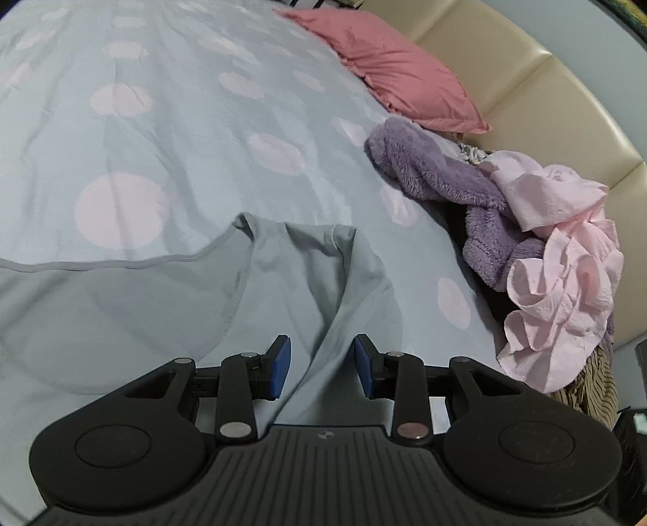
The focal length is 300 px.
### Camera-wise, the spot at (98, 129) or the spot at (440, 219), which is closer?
spot at (98, 129)

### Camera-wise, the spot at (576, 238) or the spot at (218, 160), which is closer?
spot at (218, 160)

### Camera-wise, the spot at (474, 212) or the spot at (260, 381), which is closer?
spot at (260, 381)

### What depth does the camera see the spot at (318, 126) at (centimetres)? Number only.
40.0

